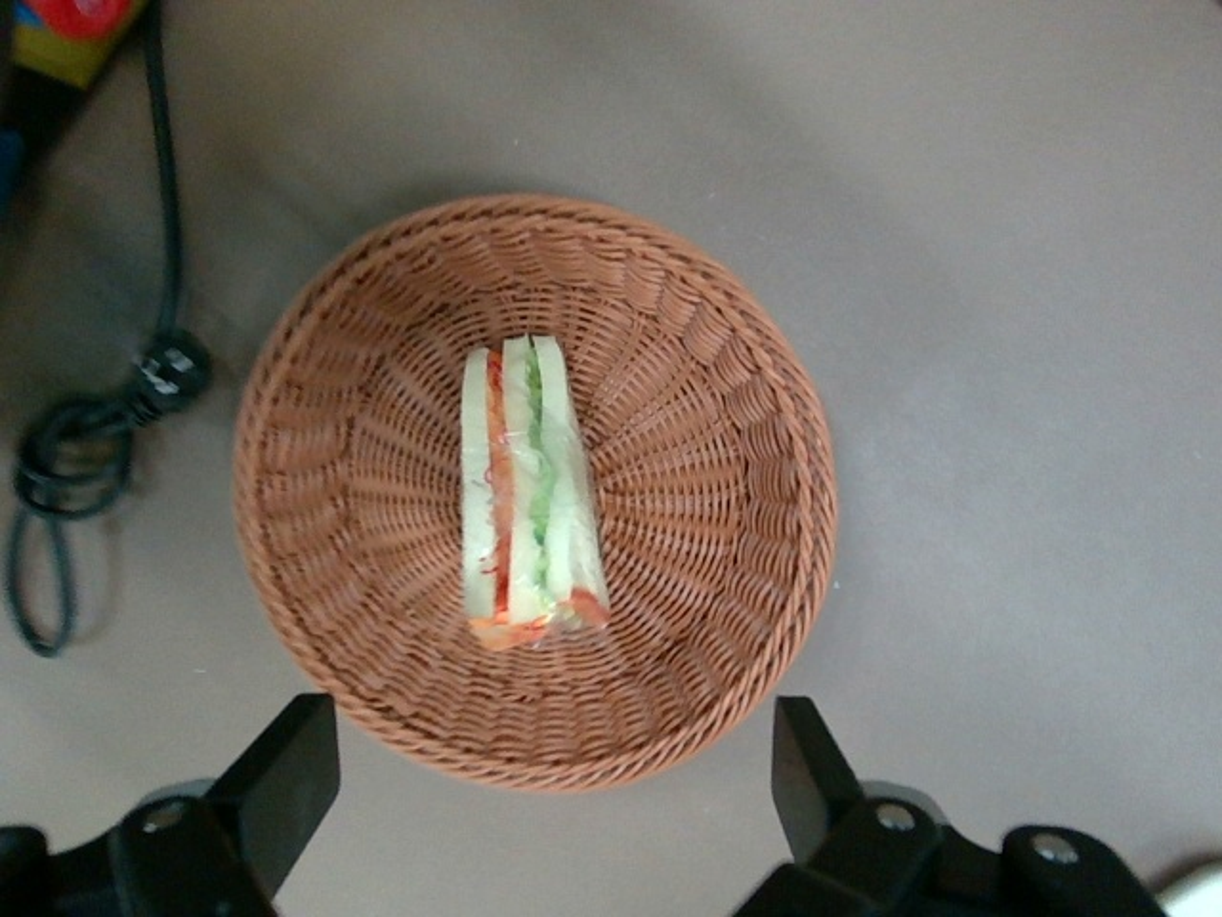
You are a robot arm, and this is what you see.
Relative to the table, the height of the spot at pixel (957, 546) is 0.0 cm.
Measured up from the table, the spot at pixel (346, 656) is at 4.4 cm.
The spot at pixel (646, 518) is 2.0 cm above the table.
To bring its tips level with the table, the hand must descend 24.3 cm.
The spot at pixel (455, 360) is 1.6 cm above the table.
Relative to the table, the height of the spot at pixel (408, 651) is 2.1 cm.
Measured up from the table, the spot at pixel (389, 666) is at 3.3 cm.
